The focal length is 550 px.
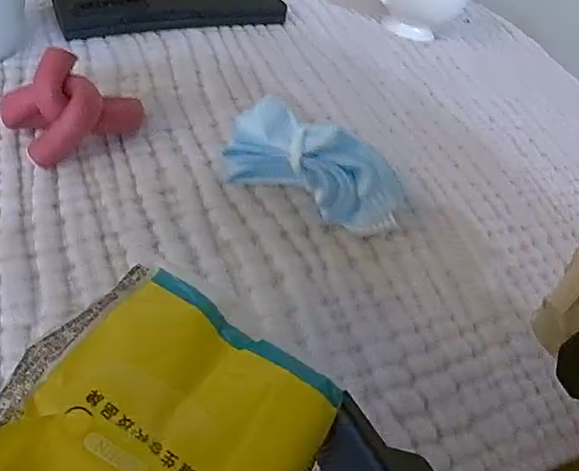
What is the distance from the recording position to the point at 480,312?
22.2 centimetres

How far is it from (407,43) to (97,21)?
0.748 ft

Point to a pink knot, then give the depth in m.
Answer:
(71, 110), 0.214 m

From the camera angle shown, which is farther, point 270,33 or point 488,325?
point 270,33

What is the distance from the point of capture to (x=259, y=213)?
23.2cm

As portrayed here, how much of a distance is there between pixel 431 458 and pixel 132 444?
11.6cm

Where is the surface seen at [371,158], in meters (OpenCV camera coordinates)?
(0.034, -0.031, 0.219)

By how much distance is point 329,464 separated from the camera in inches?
4.32

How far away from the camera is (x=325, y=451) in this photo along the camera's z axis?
112mm

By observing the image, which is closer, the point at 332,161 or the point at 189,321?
the point at 189,321

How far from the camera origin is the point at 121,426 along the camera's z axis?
0.09 metres

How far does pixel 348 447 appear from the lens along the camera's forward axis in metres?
0.10

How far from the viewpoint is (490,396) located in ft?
0.64

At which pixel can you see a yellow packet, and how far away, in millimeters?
(160,467), 90 millimeters

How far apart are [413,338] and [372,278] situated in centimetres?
3.0

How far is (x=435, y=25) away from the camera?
401mm

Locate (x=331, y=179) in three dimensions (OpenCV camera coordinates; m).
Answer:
(0.017, -0.022, 0.216)

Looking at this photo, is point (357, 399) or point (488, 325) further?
point (488, 325)

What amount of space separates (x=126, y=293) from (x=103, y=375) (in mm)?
20

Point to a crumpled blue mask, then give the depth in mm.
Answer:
(315,169), 215 mm
